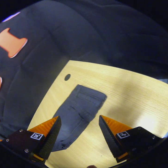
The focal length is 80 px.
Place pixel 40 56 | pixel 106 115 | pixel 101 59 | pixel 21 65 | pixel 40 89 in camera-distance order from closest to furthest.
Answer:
1. pixel 106 115
2. pixel 21 65
3. pixel 40 56
4. pixel 40 89
5. pixel 101 59

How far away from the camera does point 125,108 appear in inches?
7.43

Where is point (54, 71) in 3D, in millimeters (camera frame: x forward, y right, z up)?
(542, -231, 108)

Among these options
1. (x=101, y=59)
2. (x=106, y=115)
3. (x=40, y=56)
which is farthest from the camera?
(x=101, y=59)

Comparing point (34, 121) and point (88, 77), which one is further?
point (34, 121)

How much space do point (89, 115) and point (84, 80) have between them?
196 mm

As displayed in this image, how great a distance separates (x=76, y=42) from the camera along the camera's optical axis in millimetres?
485

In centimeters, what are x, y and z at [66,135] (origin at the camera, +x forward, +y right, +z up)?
(23.6, -6.9, -24.5)

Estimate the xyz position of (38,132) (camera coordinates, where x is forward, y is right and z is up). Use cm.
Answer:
(6.4, -5.9, -7.4)

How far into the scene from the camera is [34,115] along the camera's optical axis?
51.0 centimetres

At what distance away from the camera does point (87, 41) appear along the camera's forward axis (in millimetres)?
487

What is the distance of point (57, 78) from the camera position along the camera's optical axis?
0.57 metres

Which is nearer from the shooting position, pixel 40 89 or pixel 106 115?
pixel 106 115

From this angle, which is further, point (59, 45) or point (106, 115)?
point (59, 45)

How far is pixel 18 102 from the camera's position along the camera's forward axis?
1.222 feet

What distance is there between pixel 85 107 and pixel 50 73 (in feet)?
1.34

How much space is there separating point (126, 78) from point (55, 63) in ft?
1.60

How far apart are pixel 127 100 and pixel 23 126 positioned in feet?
3.02

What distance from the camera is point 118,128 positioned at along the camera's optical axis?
3.18 inches

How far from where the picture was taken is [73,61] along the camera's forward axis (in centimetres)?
56.7

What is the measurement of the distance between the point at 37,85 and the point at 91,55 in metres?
0.54

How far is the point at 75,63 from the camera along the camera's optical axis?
1.722 feet

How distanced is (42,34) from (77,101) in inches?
19.93
